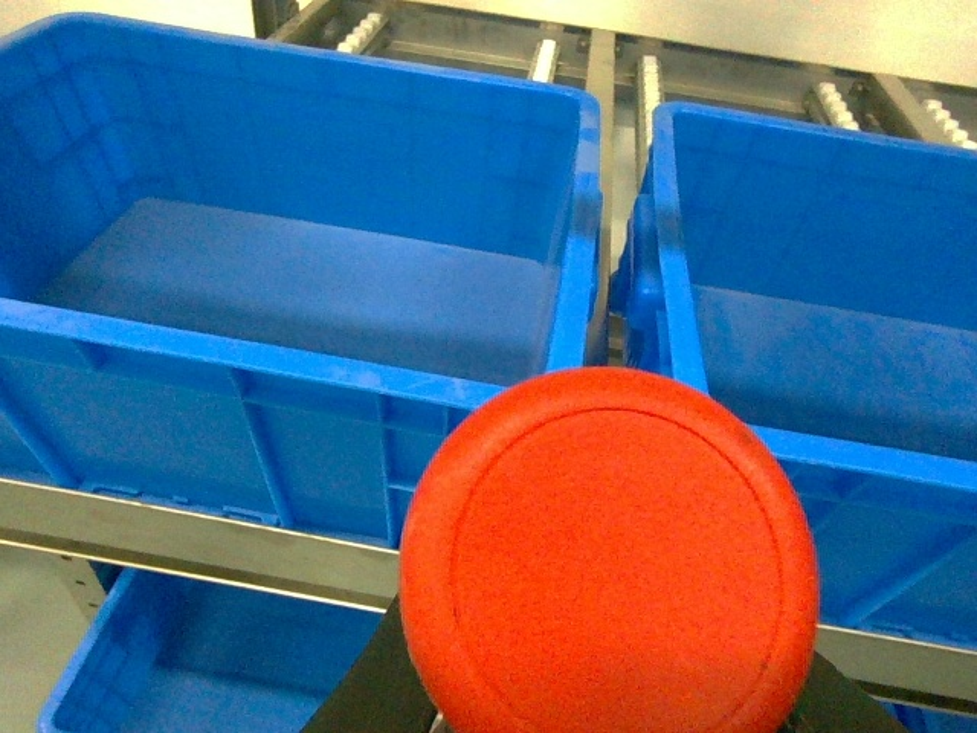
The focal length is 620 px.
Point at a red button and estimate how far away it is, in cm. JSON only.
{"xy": [608, 573], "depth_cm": 6.3}
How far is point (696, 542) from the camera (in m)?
0.063
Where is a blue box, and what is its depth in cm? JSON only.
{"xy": [283, 258], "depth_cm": 53.2}
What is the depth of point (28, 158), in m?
0.445
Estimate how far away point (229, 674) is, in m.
0.757
